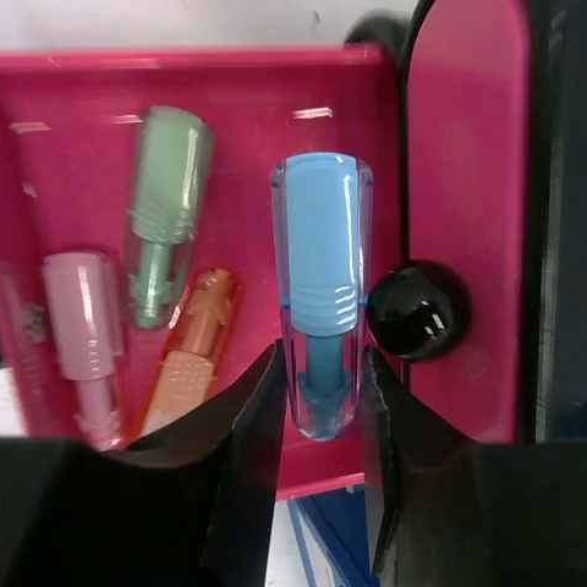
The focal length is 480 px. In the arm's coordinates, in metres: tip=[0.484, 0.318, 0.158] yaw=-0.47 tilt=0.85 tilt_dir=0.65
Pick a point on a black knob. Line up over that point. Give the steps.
Black knob: pixel (420, 305)
Going straight down, the gripper lands at: (325, 353)
Offset right in the picture ≈ 0.016 m
Offset up in the picture ≈ 0.018 m
Picture right, in the arm's axes = (cos(yaw), sin(yaw)) = (cos(-0.47), sin(-0.47)) = (0.892, -0.453)
Picture up, in the arm's axes = (-sin(yaw), cos(yaw)) = (0.453, 0.892)
Move = offset right × picture right + offset up × picture up = 0.016 × (0.892, -0.453) + 0.018 × (0.453, 0.892) = (0.022, 0.009) m
Target = tip + move = (0.484, 0.318) + (0.022, 0.009) = (0.506, 0.327) m
Distance to move = √(0.022² + 0.009²) = 0.024 m
Lined up to begin with (within 0.02 m)? 0.024 ≥ 0.02, so no
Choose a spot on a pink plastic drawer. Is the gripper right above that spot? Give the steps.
Pink plastic drawer: pixel (47, 122)
Going straight down, the gripper lands at: (325, 353)
Offset right in the picture ≈ -0.076 m
Offset up in the picture ≈ 0.075 m
Picture right, in the arm's axes = (cos(yaw), sin(yaw)) = (cos(-0.47), sin(-0.47)) = (0.892, -0.453)
Picture up, in the arm's axes = (-sin(yaw), cos(yaw)) = (0.453, 0.892)
Move = offset right × picture right + offset up × picture up = -0.076 × (0.892, -0.453) + 0.075 × (0.453, 0.892) = (-0.034, 0.101) m
Target = tip + move = (0.484, 0.318) + (-0.034, 0.101) = (0.450, 0.419) m
Distance to move = √((-0.034)² + 0.101²) = 0.107 m
Lined up (within 0.02 m)? 0.107 ≥ 0.02, so no
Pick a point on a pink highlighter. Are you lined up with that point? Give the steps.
Pink highlighter: pixel (80, 278)
Going straight down, the gripper lands at: (325, 353)
Offset right in the picture ≈ -0.069 m
Offset up in the picture ≈ 0.020 m
Picture right, in the arm's axes = (cos(yaw), sin(yaw)) = (cos(-0.47), sin(-0.47)) = (0.892, -0.453)
Picture up, in the arm's axes = (-sin(yaw), cos(yaw)) = (0.453, 0.892)
Move = offset right × picture right + offset up × picture up = -0.069 × (0.892, -0.453) + 0.020 × (0.453, 0.892) = (-0.052, 0.049) m
Target = tip + move = (0.484, 0.318) + (-0.052, 0.049) = (0.432, 0.367) m
Distance to move = √((-0.052)² + 0.049²) = 0.071 m
Lined up (within 0.02 m)? 0.071 ≥ 0.02, so no
